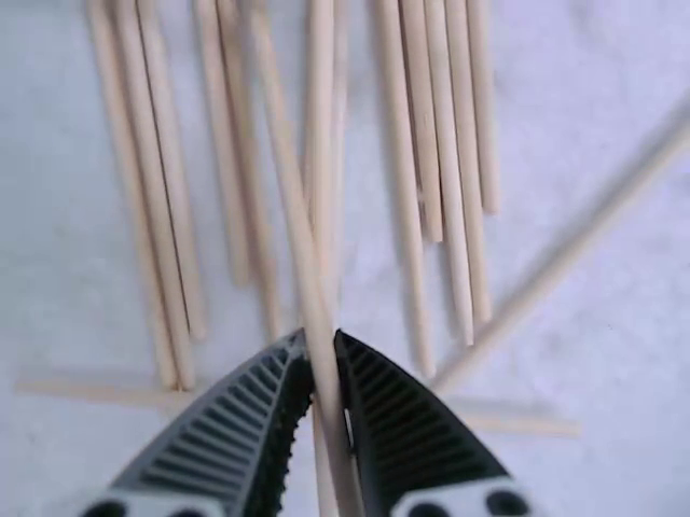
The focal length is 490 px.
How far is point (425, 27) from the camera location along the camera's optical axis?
134 millimetres

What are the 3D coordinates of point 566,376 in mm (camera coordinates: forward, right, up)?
(172, 81, -43)

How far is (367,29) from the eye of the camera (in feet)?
0.437

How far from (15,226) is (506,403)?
0.177m

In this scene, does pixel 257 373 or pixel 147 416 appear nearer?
pixel 257 373

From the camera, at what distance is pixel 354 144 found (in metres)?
0.145

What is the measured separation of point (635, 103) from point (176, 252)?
14.5 centimetres

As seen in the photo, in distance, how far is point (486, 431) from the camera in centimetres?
18.1

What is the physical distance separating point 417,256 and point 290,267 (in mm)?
41

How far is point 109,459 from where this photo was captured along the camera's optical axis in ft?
0.631

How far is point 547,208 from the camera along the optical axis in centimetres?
15.1

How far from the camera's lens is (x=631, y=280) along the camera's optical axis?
0.522 ft

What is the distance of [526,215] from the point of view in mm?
152

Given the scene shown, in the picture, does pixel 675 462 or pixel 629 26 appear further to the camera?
pixel 675 462

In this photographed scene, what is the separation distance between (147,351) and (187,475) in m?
0.096

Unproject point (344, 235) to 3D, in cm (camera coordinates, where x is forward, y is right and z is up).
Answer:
(15.4, 0.3, 0.6)

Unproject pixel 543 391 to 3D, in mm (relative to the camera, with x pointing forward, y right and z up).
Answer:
(175, 74, -49)

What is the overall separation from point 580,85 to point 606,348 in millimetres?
88

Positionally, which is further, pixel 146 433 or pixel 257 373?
pixel 146 433

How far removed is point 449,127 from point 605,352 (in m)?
0.096

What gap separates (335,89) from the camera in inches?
5.49
